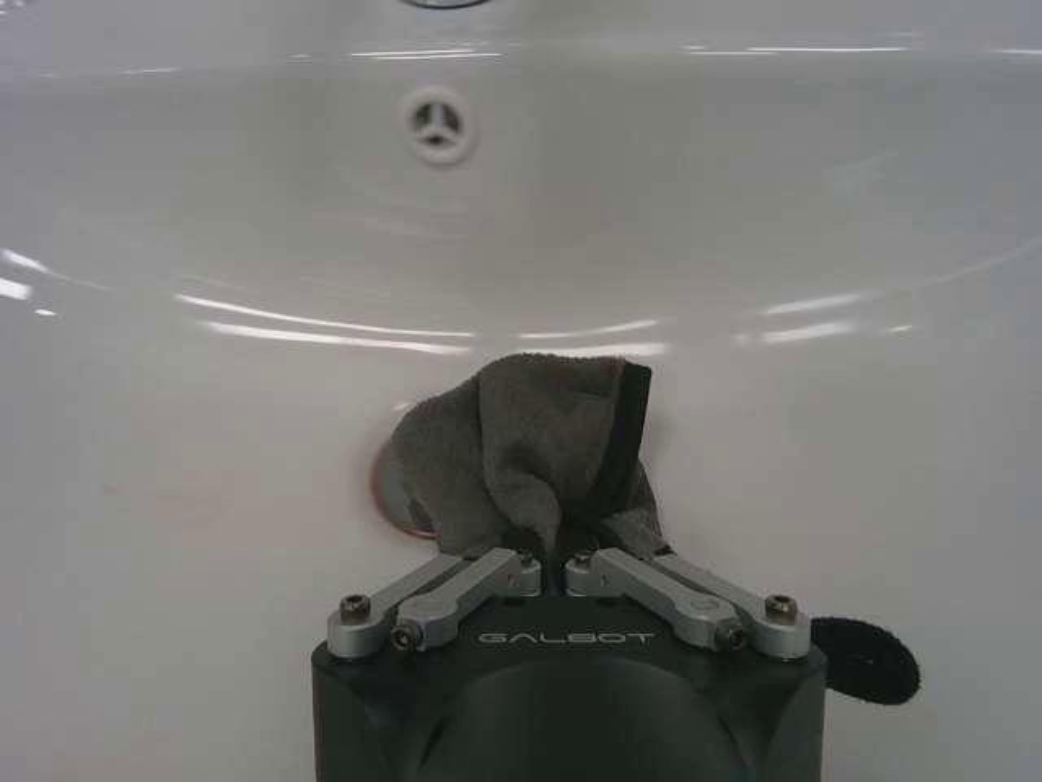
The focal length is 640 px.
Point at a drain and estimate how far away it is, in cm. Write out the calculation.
Position in the image: (440, 121)
Opposite edges: (407, 133), (472, 118)
Size in the image = sqrt((472 - 407)**2 + (133 - 118)**2) = 67 px
True size ~ 2.6 cm
Depth = focal length * true size / size in the image = 640 * 2.6 / 67 = 24.8 cm
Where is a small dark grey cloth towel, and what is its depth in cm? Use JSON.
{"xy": [518, 460], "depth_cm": 19.2}
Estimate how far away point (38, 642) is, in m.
0.25
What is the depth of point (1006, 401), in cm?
24.4
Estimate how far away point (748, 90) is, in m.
0.22
